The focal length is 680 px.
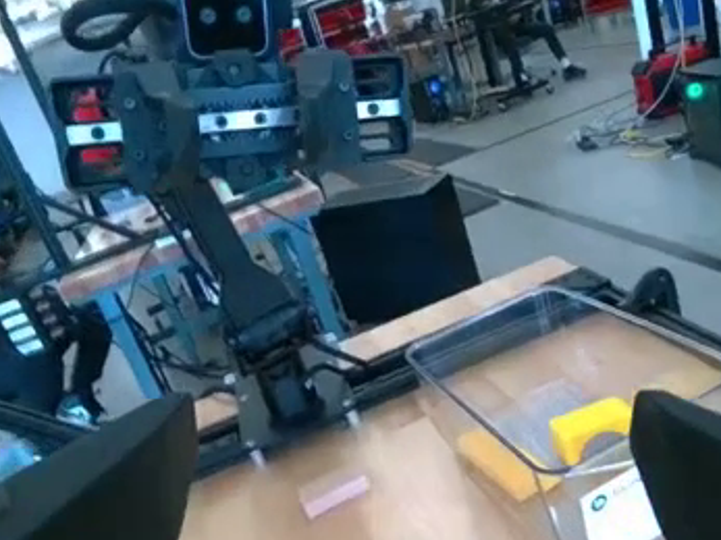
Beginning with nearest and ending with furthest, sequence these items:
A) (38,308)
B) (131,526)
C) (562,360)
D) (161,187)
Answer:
1. (131,526)
2. (161,187)
3. (562,360)
4. (38,308)

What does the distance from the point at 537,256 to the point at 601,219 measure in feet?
1.48

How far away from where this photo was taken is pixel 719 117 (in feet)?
10.93

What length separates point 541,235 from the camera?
334.2 centimetres

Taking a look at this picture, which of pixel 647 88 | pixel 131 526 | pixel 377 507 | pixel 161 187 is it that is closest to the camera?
pixel 131 526

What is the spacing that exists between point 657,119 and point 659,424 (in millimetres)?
4822

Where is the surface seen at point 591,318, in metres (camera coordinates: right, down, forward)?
(0.245, 0.052, 0.707)

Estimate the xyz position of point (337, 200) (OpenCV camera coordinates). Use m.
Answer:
(-0.095, -0.291, 2.845)

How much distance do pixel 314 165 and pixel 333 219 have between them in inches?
96.04

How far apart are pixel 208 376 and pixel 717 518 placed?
2254 millimetres

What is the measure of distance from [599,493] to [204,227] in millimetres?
456

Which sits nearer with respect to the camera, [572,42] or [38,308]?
[38,308]

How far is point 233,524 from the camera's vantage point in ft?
1.97

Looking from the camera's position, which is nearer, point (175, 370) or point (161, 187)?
point (161, 187)

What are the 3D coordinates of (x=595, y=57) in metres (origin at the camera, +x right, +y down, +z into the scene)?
(2.176, -1.967, 6.272)

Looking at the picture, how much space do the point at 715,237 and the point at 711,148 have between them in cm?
102.5

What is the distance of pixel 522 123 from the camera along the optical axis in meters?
5.43

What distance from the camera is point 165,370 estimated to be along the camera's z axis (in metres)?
2.20

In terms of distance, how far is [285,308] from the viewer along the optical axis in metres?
0.69

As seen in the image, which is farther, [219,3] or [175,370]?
[175,370]

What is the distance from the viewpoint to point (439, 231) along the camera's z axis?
263.9 centimetres

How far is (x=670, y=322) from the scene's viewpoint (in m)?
0.65

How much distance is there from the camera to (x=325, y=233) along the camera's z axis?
2851mm
